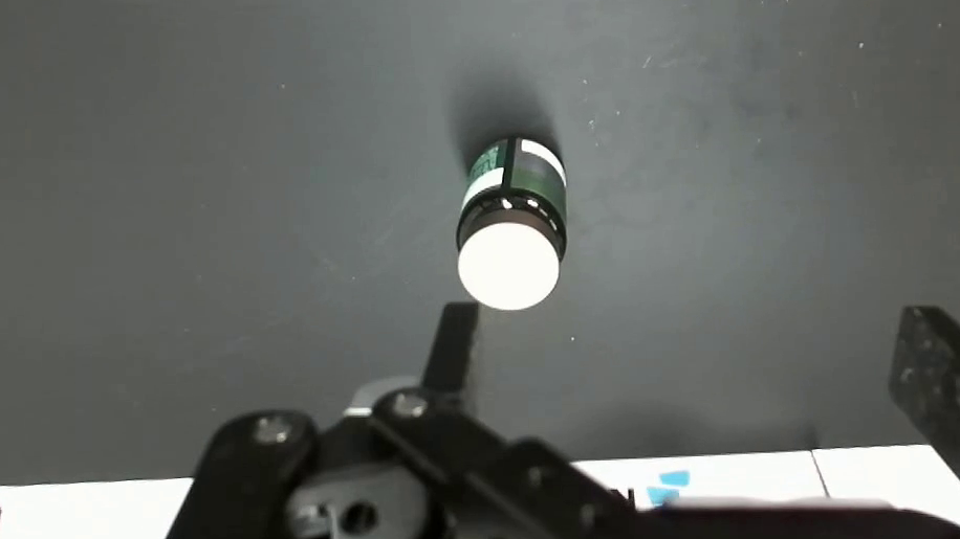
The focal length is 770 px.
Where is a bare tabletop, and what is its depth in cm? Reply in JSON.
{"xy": [188, 128], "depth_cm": 49.9}
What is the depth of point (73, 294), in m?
0.567
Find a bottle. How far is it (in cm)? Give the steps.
Location: (538, 180)
Edge pixels: (460, 213), (567, 234)
Span in the image = √((567 - 460)² + (234 - 213)²) = 109 px
Real span ≈ 6.1 cm
Depth = focal length × real span / span in the image = 770 × 6.1 / 109 = 43.1 cm
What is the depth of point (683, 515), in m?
0.092
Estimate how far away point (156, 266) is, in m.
0.553
